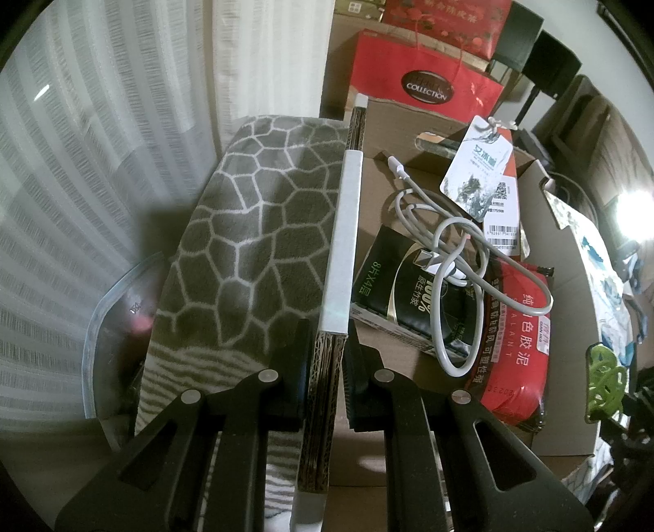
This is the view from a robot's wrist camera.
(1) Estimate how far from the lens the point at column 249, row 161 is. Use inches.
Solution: About 7.7 inches
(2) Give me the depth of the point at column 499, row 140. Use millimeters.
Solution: About 154 millimeters
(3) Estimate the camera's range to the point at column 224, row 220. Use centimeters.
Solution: About 16.7 centimeters
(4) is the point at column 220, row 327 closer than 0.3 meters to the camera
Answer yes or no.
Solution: Yes
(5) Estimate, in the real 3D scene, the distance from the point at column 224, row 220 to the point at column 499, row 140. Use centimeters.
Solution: About 22.9 centimeters
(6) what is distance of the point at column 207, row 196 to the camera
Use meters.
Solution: About 0.176 meters
